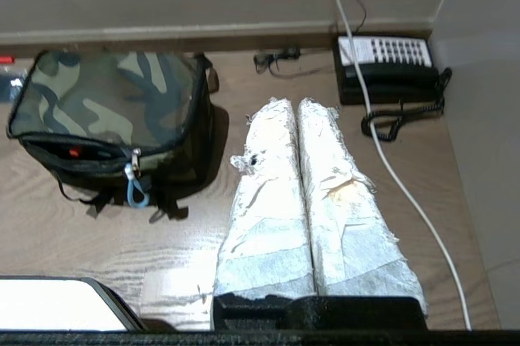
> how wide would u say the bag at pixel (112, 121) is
The bag at pixel (112, 121): about 34.6 cm.
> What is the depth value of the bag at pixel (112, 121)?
The depth is 64.6 cm.
